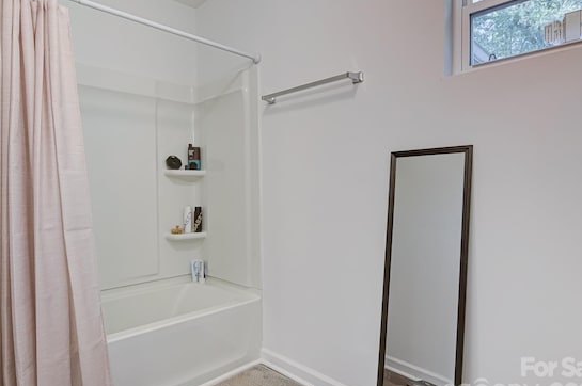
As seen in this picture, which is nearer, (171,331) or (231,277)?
(171,331)

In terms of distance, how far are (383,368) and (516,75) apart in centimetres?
135

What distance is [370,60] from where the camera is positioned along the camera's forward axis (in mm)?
1900

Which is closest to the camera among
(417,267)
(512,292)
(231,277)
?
(512,292)

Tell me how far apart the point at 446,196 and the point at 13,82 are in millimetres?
1757

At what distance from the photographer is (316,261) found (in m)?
2.15

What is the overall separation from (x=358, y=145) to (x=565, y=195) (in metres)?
0.90

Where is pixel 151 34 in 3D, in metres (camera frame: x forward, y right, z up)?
(2.84, -1.02, 1.16)

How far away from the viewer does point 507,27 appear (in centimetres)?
154

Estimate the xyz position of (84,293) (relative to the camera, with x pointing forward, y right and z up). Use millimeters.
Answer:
(1575, -838, -410)

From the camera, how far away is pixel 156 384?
1.99 m

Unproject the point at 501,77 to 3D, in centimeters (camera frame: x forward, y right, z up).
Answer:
(146, 79, 43)

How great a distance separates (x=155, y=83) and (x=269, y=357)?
204 cm

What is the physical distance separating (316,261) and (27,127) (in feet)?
4.86

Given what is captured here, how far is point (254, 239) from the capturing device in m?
2.55

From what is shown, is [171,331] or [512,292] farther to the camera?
[171,331]

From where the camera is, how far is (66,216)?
1.54 meters

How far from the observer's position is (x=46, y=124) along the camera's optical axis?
1.54m

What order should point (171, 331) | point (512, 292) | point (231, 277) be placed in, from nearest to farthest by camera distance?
point (512, 292) < point (171, 331) < point (231, 277)

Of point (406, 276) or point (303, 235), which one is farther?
point (303, 235)

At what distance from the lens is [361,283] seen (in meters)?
1.94

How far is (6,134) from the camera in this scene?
146 centimetres

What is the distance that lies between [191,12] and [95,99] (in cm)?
111
